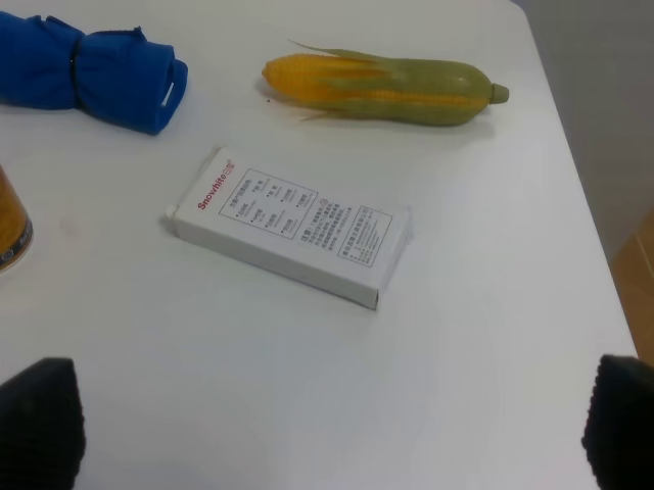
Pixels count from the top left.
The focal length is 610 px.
**Question:** Can you see a white box? Reply YES or NO.
**Answer:** YES

**Question:** I need to know if point (x=406, y=321) is closer than 40 inches to the camera. Reply YES or NO.
**Answer:** YES

**Question:** Less than 40 inches from the camera: is that where point (x=607, y=336) is? Reply YES or NO.
**Answer:** YES

